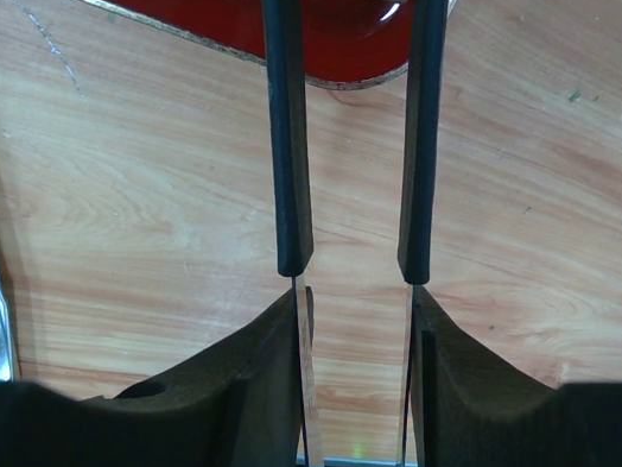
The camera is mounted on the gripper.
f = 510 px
Compared with the spot at pixel (554, 35), is the spot at pixel (266, 296) farther from the camera? Write 1 for yes and 0 for no.
Answer:
1
Need depth of the spot at pixel (222, 94) from the camera. (in inches)
Answer:
7.1 in
Find the distance between the spot at pixel (221, 364) and the camera. (in inches)
Answer:
3.5 in
Compute the depth of the spot at pixel (537, 100) in camera coordinates. (in inches)
Answer:
7.2 in
Out of the spot at pixel (265, 267) and the spot at pixel (452, 13), which one is the farther away?
Answer:
The spot at pixel (265, 267)
How far is the spot at pixel (266, 296) from the spot at pixel (265, 267) (inches)?
Answer:
0.7 in
